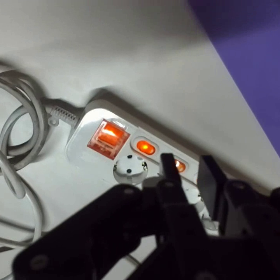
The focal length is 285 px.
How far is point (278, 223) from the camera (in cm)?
9.5
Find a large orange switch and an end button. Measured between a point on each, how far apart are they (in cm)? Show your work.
Large orange switch: at (110, 136), depth ≈ 29.3 cm
End button: at (146, 147), depth ≈ 30.3 cm
Offset across the image ≈ 3.9 cm
Depth offset = 30.3 - 29.3 = 1.0 cm
Total distance = √(offset across the image² + depth offset²) = √(3.9² + 1.0²) = 4.0 cm
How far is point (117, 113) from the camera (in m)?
0.287
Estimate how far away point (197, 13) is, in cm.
29.7
